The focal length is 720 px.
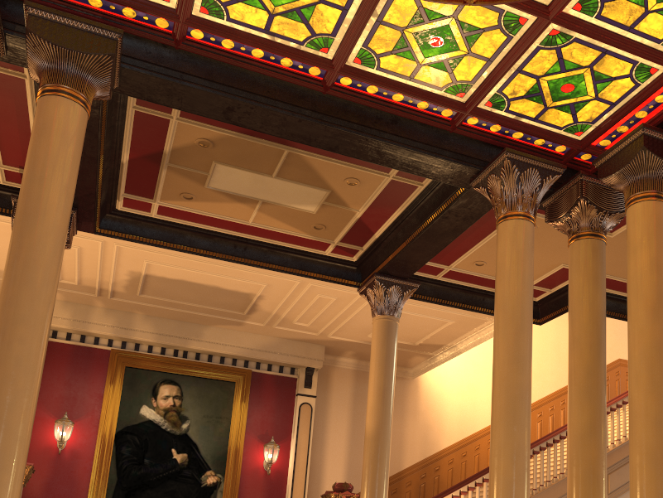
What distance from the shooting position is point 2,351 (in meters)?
4.91

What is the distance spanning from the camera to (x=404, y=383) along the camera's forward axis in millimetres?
14936

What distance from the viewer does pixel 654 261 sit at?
5999 millimetres

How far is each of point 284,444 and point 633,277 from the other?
882 cm

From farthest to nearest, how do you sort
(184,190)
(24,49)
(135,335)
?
(135,335), (184,190), (24,49)

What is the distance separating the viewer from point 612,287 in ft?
33.1

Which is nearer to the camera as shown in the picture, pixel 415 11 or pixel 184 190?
pixel 415 11

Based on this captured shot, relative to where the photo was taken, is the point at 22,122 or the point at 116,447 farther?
the point at 116,447

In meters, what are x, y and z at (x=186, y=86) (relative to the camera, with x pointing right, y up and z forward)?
(-1.20, 1.29, 6.45)

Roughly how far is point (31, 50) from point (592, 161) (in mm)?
4730

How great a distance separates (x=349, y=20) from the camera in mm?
6004

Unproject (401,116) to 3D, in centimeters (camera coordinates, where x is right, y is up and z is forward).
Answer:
(62, 118, 693)

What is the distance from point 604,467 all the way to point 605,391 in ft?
2.35

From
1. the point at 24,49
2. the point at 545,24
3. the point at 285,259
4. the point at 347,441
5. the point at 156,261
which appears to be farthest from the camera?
the point at 347,441

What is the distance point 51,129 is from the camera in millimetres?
5616

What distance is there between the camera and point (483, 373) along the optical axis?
1564 centimetres

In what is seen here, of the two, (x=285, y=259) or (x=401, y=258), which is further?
(x=285, y=259)

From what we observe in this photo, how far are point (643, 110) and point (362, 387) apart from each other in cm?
921

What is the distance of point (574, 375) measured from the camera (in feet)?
21.2

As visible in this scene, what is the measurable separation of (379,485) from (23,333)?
5.06m

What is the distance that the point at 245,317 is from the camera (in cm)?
1287

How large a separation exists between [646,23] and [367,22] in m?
2.10

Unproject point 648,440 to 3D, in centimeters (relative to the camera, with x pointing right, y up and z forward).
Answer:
(253, -148, 538)
